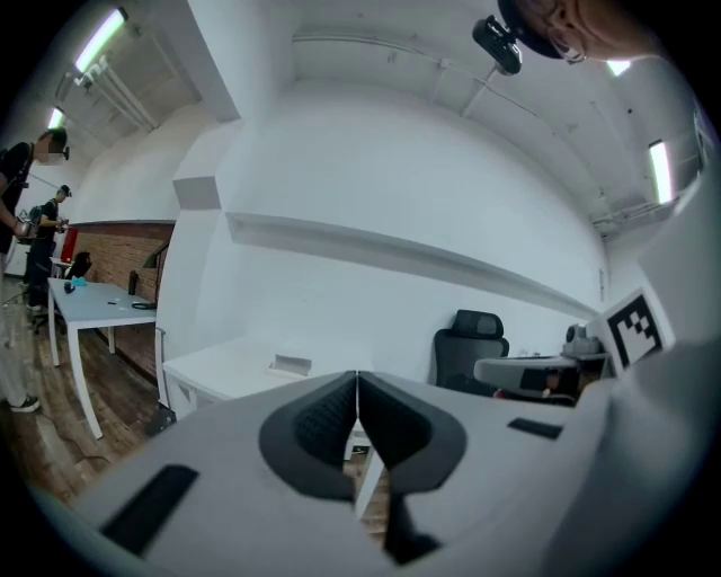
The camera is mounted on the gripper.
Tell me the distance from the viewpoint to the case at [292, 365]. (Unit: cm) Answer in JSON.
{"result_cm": 64.2}
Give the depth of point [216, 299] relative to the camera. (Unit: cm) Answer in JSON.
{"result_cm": 90.6}
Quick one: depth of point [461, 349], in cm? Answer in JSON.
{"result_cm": 97.7}
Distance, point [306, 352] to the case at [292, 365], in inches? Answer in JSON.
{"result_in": 11.2}
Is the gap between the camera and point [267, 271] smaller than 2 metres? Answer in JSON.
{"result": true}
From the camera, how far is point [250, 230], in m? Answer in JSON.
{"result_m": 0.992}
